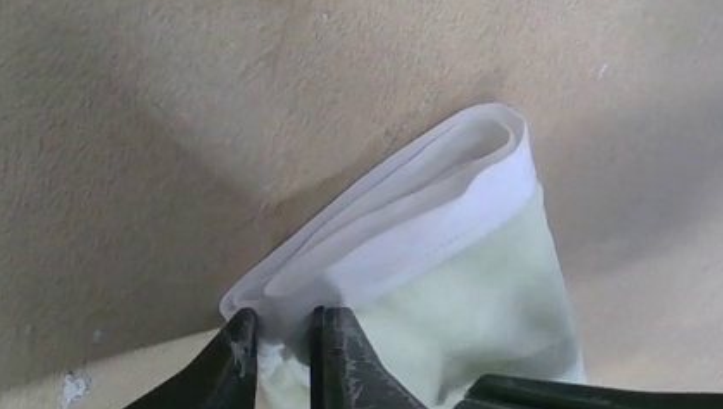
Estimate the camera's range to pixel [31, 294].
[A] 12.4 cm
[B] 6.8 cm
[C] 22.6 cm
[A] 12.4 cm
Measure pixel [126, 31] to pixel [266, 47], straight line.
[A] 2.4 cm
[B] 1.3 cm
[A] 2.4 cm
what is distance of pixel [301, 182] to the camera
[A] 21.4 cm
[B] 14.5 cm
[B] 14.5 cm
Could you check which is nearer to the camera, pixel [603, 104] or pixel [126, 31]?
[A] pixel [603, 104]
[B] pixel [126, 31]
[B] pixel [126, 31]
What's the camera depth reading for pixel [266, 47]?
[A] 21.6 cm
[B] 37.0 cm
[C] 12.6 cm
[C] 12.6 cm
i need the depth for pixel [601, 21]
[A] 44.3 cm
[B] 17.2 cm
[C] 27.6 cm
[B] 17.2 cm
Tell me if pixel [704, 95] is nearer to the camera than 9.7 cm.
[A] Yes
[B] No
[B] No
